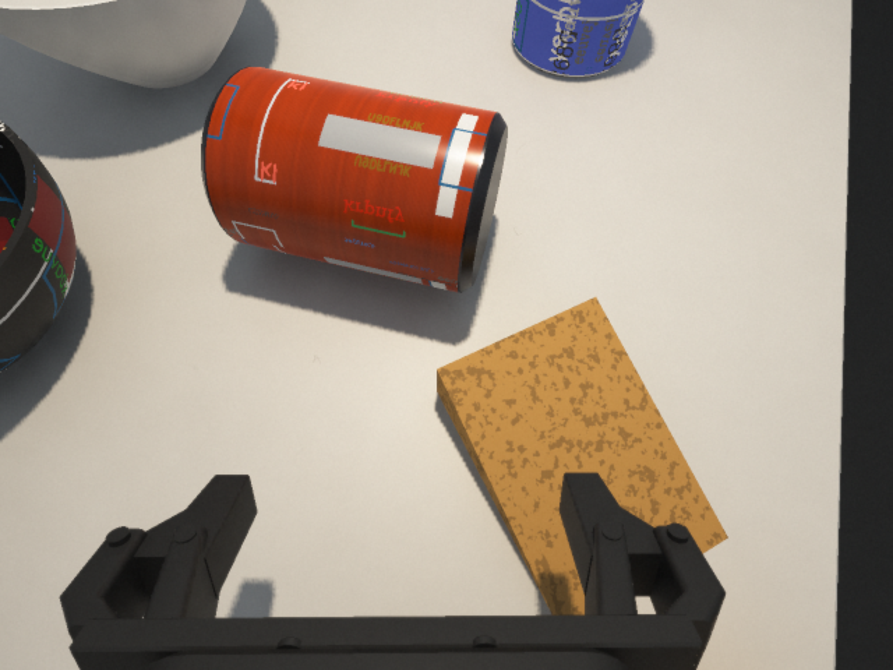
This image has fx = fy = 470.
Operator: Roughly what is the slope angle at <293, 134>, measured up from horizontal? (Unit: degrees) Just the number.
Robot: 24
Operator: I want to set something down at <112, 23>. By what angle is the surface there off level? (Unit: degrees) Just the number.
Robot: 69
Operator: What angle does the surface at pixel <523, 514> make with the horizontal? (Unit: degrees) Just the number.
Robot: 14
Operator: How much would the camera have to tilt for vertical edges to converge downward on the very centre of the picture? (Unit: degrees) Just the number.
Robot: 26
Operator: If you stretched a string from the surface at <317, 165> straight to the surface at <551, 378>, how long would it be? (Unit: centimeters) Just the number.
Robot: 11.8
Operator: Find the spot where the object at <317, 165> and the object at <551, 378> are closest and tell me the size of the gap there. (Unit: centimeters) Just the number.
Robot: 2.7
